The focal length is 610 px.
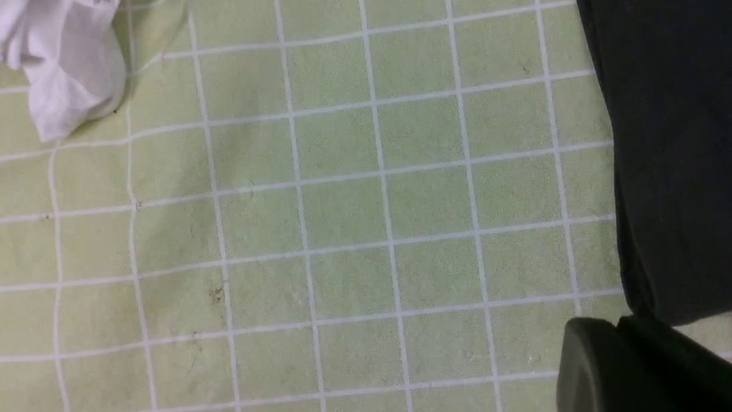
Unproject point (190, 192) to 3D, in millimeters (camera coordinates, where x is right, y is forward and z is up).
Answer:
(-96, 337, 7)

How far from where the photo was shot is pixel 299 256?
13.40 inches

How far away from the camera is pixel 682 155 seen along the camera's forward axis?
30.2cm

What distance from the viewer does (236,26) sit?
1.113 feet

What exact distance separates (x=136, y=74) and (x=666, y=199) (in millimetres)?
292

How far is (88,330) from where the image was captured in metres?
0.347

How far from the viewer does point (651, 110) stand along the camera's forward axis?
12.38 inches

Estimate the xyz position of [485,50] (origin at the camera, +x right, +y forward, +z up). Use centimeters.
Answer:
(6.6, 33.6, 8.6)

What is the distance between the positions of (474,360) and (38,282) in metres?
0.251

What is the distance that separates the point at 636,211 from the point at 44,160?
1.079 feet

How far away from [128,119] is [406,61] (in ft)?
0.529

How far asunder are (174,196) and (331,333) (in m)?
0.114

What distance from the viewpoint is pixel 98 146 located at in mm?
353

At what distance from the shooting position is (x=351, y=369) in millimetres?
337

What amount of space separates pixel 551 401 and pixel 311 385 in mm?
130

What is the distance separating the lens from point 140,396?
342mm

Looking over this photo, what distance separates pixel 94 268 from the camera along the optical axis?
1.148 feet

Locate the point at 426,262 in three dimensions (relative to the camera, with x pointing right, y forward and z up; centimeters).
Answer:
(3.3, 33.6, -3.1)
